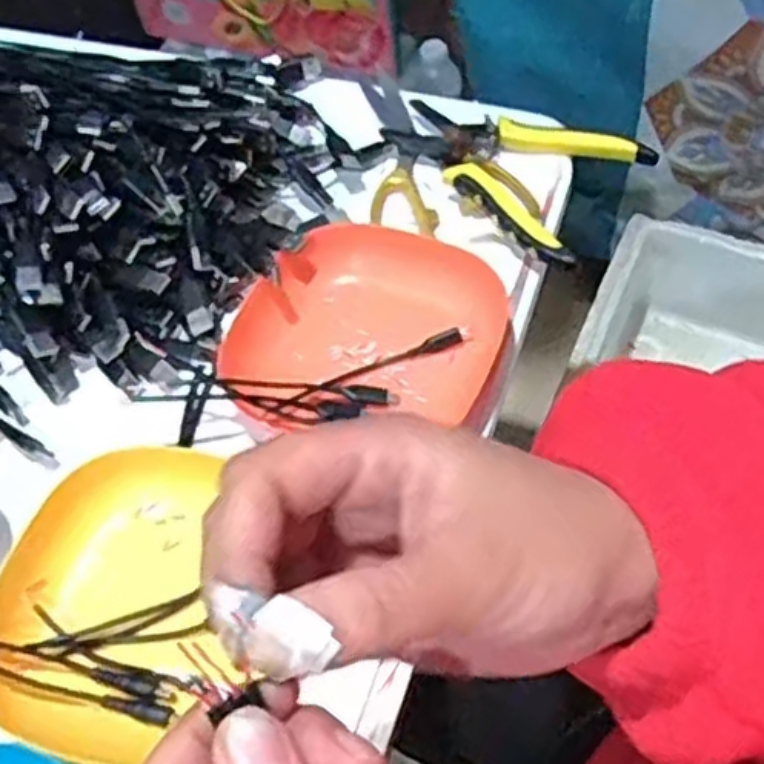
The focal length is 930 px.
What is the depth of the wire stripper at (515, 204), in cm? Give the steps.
Edge pixels: (416, 113), (659, 157)
Physical span ≈ 15.3 cm
Span in pixels = √((659 − 416)² + (157 − 113)²) = 247 px
Depth = focal length × physical span ÷ span in pixels = 930 × 15.3 ÷ 247 = 57.6 cm
